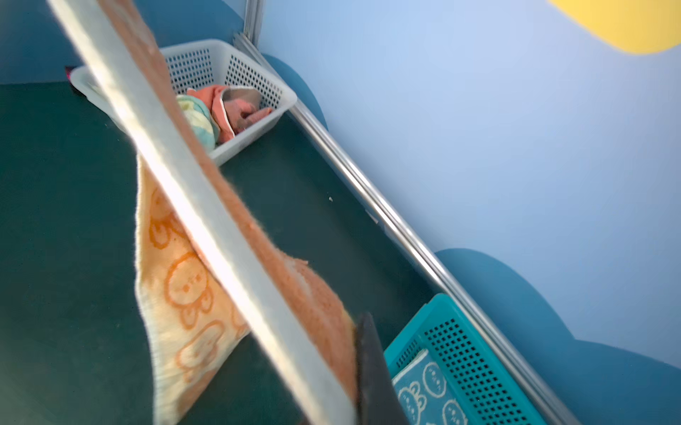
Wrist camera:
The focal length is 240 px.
Q1. When you look at this photo, can you tell me which of the two, the surface at <483, 132> or the surface at <361, 374>, is positioned farther away from the camera that took it?
A1. The surface at <483, 132>.

Q2. How far does the camera sit from the surface at <106, 183>?
A2. Around 42.2cm.

Q3. Compute the depth of the surface at <541, 170> in camera coordinates.
A3. Around 37.2cm.

Q4. Does the surface at <602, 329> lie farther from the camera than the surface at <549, 62>? Answer yes or no.
A4. Yes.

Q5. What's the distance to the surface at <546, 137> from the camera position?
A5. Around 35.5cm.

